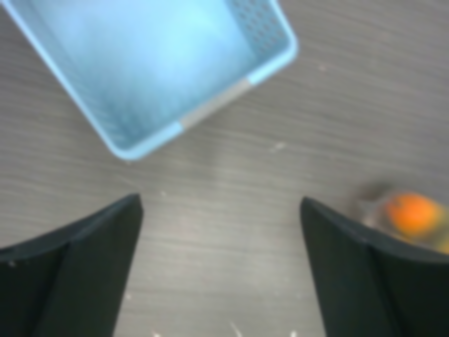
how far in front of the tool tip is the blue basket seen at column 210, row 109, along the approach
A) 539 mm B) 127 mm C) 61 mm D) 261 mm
B

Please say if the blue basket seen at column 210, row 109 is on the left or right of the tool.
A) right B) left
B

